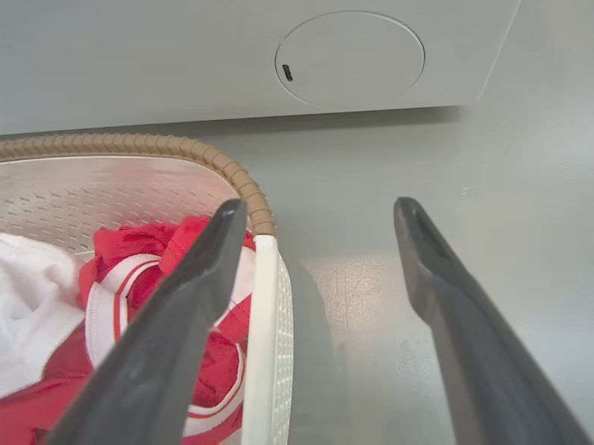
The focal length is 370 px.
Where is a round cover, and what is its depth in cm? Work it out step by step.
Location: (350, 58)
Opposite edges: (277, 69), (423, 49)
Apparent size = sqrt((423 - 277)^2 + (69 - 49)^2) = 147 px
Real size: about 10.8 cm
Depth = focal length * real size / apparent size = 370 * 10.8 / 147 = 27.2 cm
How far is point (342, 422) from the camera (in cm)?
27.7
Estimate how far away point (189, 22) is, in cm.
24.0
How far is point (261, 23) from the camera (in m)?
0.242
